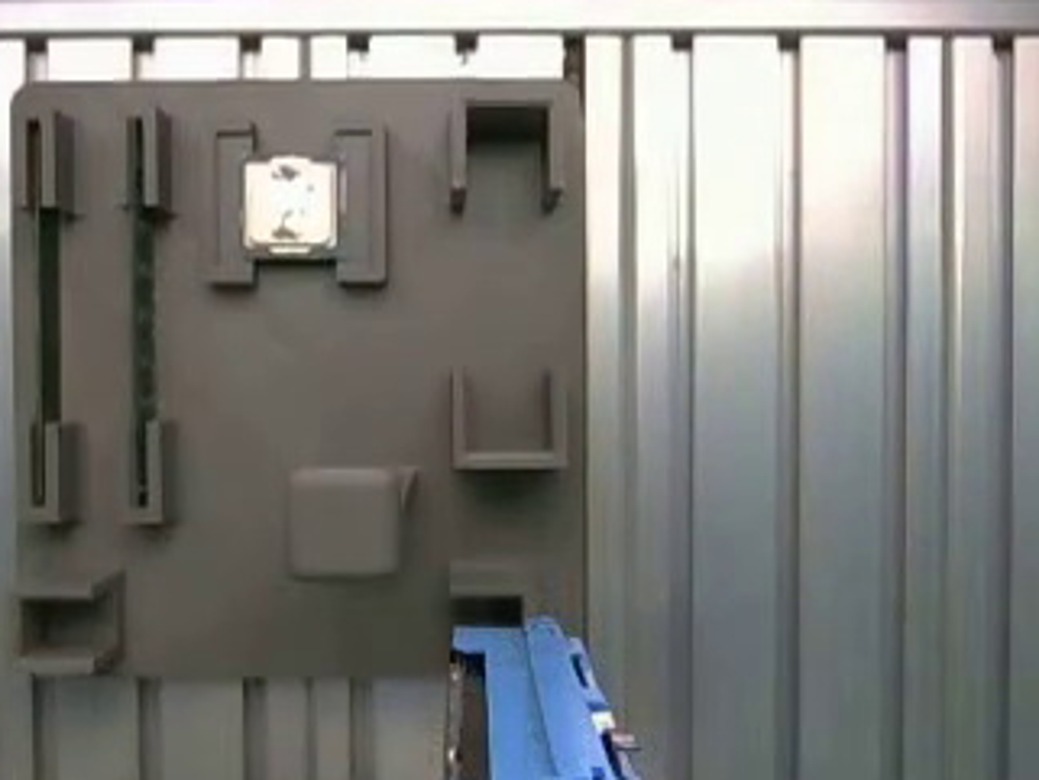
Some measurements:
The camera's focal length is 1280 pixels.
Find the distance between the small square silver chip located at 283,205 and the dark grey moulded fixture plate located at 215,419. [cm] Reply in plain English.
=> Between the small square silver chip located at 283,205 and the dark grey moulded fixture plate located at 215,419, the distance is 8.1 cm.
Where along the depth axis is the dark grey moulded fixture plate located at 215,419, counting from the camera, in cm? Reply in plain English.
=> The dark grey moulded fixture plate located at 215,419 sits 46.6 cm from the camera.
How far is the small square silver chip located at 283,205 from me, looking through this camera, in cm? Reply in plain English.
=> The range from the camera to the small square silver chip located at 283,205 is 45.3 cm.
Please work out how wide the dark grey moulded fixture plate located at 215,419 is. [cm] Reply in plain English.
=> Width-wise, the dark grey moulded fixture plate located at 215,419 comes in at 20.6 cm.
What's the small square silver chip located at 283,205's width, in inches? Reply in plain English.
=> To fit around the small square silver chip located at 283,205, the fingers should spread 1.3 in.
